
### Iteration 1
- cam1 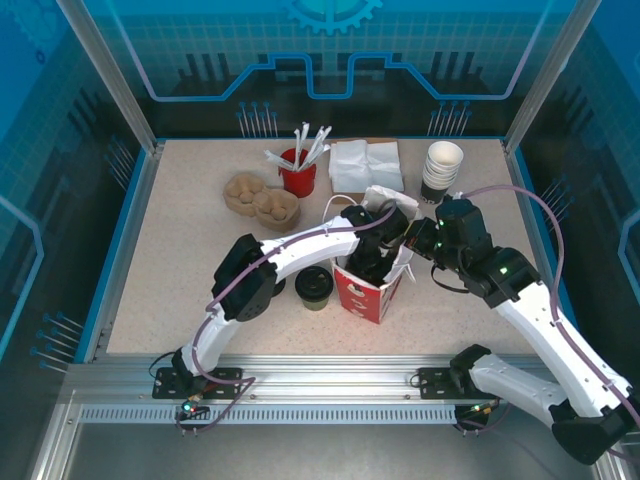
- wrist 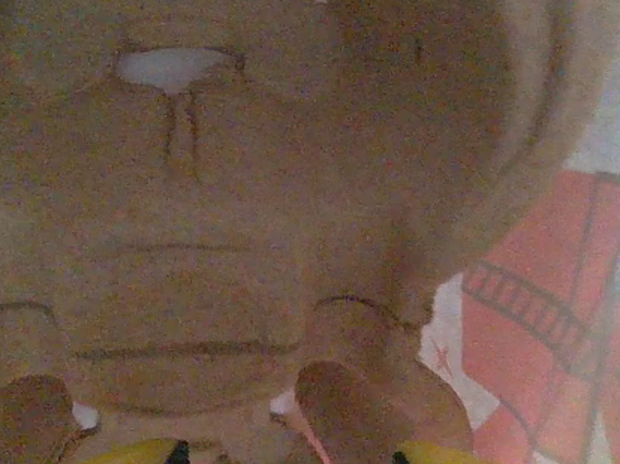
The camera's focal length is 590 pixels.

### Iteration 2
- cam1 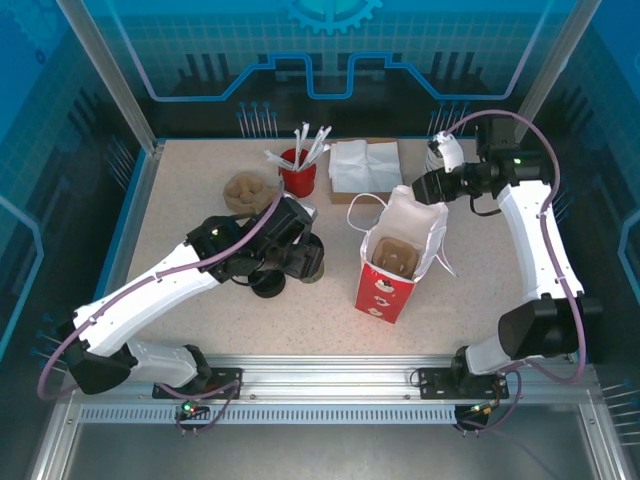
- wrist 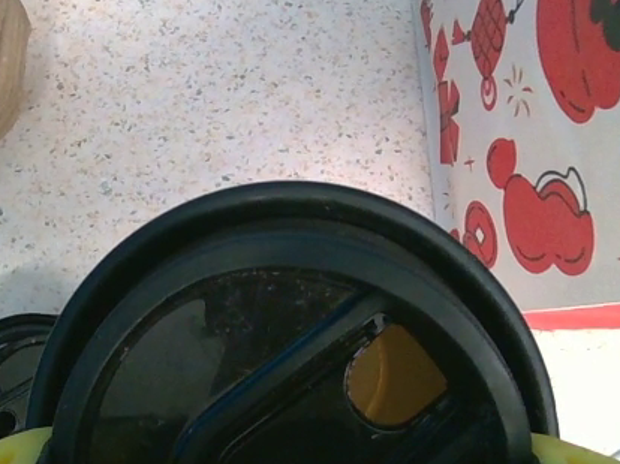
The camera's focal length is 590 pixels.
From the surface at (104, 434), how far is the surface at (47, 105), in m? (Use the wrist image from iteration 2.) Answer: Looks like 0.321 metres.
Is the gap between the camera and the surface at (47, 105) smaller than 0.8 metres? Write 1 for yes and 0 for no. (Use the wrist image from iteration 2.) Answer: 1
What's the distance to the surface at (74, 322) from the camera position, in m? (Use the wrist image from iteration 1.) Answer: I'd estimate 0.105 metres.
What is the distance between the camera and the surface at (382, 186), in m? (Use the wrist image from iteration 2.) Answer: 0.368 metres or so.
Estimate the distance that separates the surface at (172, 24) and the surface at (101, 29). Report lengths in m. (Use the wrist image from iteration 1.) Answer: It comes to 0.014 metres.
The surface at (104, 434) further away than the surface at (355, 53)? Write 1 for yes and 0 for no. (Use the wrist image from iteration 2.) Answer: 0
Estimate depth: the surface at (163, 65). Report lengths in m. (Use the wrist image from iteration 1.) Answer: About 0.122 metres from the camera.
